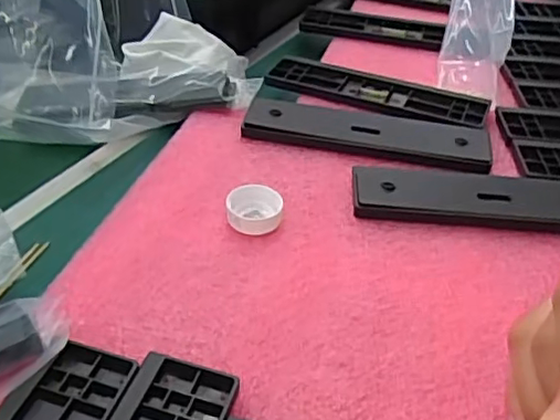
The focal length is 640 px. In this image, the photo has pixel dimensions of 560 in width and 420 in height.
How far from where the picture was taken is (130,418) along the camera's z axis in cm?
25.3

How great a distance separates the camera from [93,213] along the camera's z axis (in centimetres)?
39.1

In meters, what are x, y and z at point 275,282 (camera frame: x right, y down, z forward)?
(-0.002, 0.037, 0.325)

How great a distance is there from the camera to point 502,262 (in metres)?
0.35

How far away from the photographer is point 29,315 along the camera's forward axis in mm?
282

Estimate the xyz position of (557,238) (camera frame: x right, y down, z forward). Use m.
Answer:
(0.155, 0.016, 0.366)

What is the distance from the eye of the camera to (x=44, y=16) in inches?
21.93

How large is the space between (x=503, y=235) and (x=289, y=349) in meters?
0.15

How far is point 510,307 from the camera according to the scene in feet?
1.05

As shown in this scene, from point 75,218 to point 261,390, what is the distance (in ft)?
0.58

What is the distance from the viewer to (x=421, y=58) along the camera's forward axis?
53.7 cm

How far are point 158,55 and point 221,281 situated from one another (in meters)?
0.23

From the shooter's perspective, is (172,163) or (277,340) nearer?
(277,340)

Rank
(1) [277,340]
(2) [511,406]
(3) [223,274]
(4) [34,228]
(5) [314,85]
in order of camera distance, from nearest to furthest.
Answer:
(2) [511,406] < (1) [277,340] < (3) [223,274] < (4) [34,228] < (5) [314,85]

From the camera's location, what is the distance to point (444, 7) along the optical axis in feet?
2.02

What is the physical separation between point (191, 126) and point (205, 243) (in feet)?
0.39

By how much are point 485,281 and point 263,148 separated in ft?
0.53

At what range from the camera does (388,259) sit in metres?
0.34

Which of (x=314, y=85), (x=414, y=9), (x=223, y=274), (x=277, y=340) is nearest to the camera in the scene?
(x=277, y=340)

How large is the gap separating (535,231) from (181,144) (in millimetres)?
219

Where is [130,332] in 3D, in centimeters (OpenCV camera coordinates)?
(-6.9, 5.6, 29.4)

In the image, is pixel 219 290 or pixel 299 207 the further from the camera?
pixel 299 207
